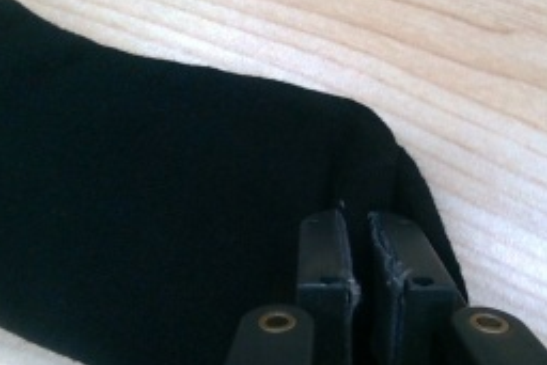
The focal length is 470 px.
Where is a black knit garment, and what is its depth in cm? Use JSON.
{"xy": [95, 182], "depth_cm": 10.5}
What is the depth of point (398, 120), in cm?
13.2
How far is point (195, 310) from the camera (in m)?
0.095
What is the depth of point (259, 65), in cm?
13.8
